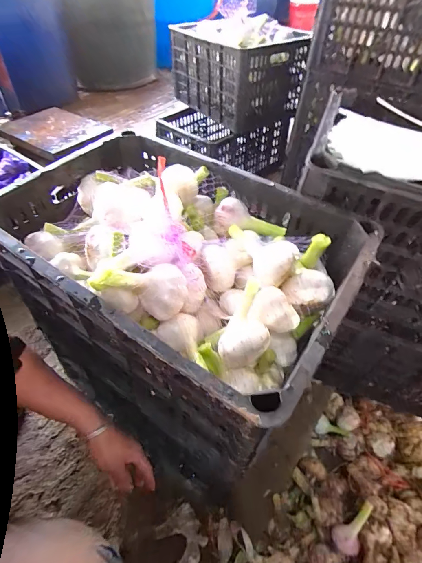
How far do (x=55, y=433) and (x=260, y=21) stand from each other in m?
1.255

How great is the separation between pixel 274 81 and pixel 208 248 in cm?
82.2

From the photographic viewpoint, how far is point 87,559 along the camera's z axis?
292mm

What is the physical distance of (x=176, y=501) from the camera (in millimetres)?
571

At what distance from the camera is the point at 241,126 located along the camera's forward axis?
3.554ft

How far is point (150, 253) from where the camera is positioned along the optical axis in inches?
14.05

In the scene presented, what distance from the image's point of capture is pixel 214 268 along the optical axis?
39.9 cm

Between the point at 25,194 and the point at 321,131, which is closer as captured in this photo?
the point at 25,194

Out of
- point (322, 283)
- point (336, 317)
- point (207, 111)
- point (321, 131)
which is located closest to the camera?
point (336, 317)

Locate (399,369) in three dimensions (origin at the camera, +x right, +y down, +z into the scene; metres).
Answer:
(0.360, 0.169, 0.634)

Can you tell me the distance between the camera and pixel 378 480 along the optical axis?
0.640 m

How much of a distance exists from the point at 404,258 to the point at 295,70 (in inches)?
32.29

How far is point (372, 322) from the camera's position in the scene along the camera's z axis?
56.5 cm

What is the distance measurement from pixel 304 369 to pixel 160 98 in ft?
6.141

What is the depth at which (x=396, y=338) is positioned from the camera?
0.579 metres

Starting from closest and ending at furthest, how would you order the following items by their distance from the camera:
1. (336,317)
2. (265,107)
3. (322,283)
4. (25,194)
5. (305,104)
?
(336,317)
(322,283)
(25,194)
(305,104)
(265,107)

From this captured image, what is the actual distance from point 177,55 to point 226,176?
36.46 inches

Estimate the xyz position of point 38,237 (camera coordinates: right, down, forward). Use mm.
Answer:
(-226, -58, 420)

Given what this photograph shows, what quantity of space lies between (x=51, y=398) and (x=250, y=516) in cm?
43.0

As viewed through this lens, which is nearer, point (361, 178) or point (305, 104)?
point (361, 178)

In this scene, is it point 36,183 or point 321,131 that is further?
point 321,131

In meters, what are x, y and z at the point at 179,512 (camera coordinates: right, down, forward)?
(-0.056, 0.398, 0.559)

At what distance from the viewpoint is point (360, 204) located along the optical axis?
1.454ft
